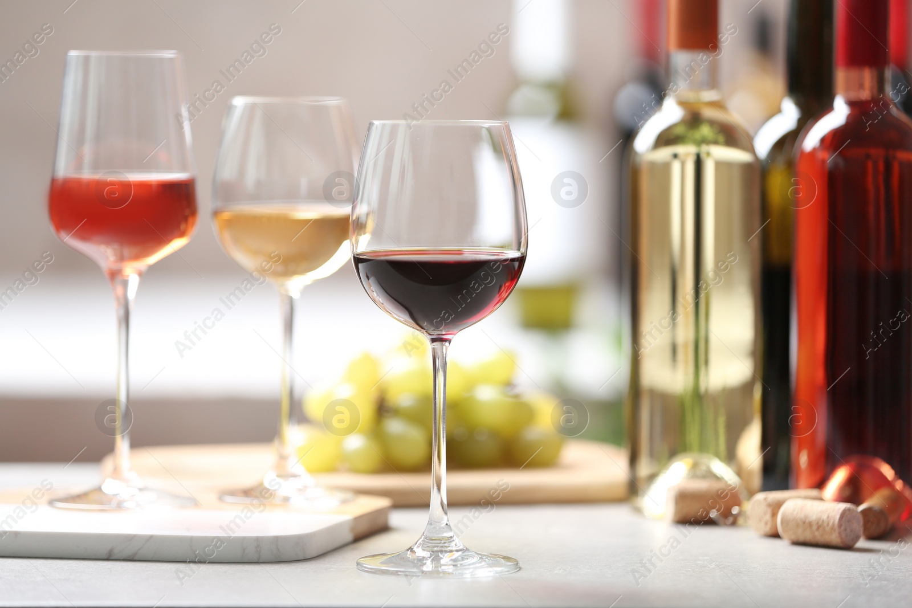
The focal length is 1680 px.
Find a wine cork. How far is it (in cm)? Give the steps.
Location: (819, 522)
Edges: (777, 519), (861, 527)
Size in pixels = √((861 − 777)² + (527 − 519)²) = 84 px
Actual size ≈ 3.8 cm
Depth = focal length × actual size / size in pixels = 1680 × 3.8 / 84 = 76.0 cm
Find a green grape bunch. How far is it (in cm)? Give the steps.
Location: (404, 415)
Edges: (308, 416), (552, 415)
Size in pixels = √((552 − 308)² + (416 − 415)²) = 244 px
Actual size ≈ 13.5 cm
Depth = focal length × actual size / size in pixels = 1680 × 13.5 / 244 = 93.0 cm
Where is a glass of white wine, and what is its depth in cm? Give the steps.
Location: (285, 235)
Edges: (285, 100), (289, 501)
Size in pixels = √((289 − 285)² + (501 − 100)²) = 401 px
Actual size ≈ 20.1 cm
Depth = focal length × actual size / size in pixels = 1680 × 20.1 / 401 = 84.2 cm
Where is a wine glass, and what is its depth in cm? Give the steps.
Location: (121, 208)
Edges: (121, 507), (125, 51)
Size in pixels = √((125 − 121)² + (507 − 51)²) = 456 px
Actual size ≈ 22.1 cm
Depth = focal length × actual size / size in pixels = 1680 × 22.1 / 456 = 81.4 cm
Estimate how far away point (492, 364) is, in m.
0.95
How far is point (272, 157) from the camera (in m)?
0.84
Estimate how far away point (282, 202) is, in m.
0.84
